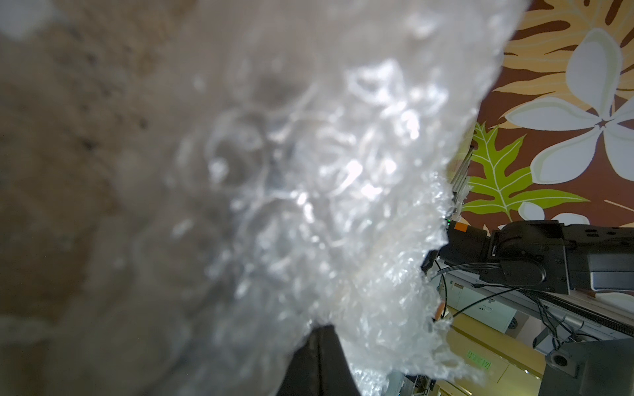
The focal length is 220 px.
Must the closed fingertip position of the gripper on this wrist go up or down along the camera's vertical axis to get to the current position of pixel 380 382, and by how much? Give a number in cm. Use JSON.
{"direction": "down", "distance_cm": 5.2}

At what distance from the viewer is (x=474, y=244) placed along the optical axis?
1.051ft

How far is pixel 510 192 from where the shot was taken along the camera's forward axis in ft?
1.725

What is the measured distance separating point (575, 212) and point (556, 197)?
0.043m

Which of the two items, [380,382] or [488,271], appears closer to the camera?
[380,382]

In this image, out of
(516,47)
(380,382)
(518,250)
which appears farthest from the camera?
(516,47)

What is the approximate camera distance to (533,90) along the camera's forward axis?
17.40 inches

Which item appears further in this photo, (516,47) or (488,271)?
(516,47)

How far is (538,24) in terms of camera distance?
0.407 metres

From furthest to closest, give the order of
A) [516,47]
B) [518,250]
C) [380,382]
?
[516,47] > [518,250] > [380,382]

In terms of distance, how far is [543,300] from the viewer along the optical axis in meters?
0.548

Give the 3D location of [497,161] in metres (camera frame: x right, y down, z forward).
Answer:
(0.428, -0.075, 0.520)

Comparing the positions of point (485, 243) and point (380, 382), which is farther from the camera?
point (485, 243)

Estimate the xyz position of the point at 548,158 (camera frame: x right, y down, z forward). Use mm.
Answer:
(490, -71, 464)

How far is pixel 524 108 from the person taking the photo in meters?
0.459

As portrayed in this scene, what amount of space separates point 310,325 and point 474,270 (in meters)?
0.343

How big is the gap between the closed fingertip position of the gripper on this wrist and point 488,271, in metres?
0.320

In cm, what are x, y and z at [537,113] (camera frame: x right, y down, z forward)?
(45.2, -15.6, 45.0)

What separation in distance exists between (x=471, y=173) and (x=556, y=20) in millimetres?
295

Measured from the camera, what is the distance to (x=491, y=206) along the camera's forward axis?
0.560m

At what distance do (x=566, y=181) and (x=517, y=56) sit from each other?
0.260 metres

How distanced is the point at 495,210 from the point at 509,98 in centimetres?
24.8

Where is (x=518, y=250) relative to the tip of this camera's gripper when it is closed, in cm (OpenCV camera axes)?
(25.7, 1.5, 18.5)

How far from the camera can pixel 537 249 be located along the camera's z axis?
266 millimetres

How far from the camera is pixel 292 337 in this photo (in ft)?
0.247

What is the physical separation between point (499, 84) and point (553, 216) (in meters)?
0.300
